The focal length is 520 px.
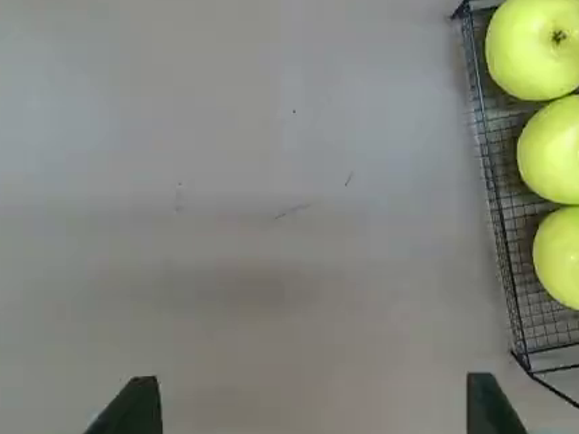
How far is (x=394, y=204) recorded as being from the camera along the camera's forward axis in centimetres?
58.0

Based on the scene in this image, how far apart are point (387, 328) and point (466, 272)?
11.2cm

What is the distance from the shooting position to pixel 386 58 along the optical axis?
0.562 meters

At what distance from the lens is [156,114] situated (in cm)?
60.1

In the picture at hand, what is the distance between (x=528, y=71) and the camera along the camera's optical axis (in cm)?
45.6

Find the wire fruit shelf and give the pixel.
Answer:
(548,335)

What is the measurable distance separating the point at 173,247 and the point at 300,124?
0.203m

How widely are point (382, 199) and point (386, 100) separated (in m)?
0.111

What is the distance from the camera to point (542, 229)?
0.512 metres

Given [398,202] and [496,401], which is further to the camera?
[398,202]

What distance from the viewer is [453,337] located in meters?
0.589

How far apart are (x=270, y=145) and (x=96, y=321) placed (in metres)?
0.291

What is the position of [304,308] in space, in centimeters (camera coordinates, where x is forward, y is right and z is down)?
(60.7, 1.8, 10.5)

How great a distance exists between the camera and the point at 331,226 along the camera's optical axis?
1.942 ft

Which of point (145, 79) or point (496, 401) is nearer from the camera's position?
point (496, 401)

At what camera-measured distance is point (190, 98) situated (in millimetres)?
595

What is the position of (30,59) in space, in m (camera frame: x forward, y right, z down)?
(0.612, -0.290, -0.178)

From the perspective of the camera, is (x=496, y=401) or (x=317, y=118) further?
(x=317, y=118)
